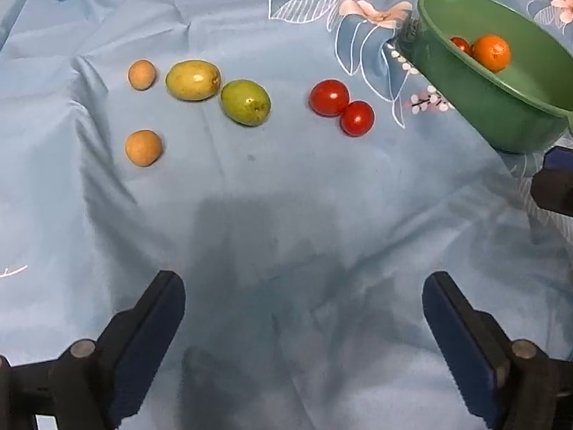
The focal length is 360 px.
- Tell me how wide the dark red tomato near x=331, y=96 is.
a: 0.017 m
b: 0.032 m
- b: 0.032 m
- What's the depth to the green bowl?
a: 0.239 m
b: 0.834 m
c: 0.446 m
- a: 0.239 m
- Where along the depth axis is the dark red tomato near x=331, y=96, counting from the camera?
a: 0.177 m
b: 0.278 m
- b: 0.278 m
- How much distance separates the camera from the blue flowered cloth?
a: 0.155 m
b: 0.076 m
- a: 0.155 m
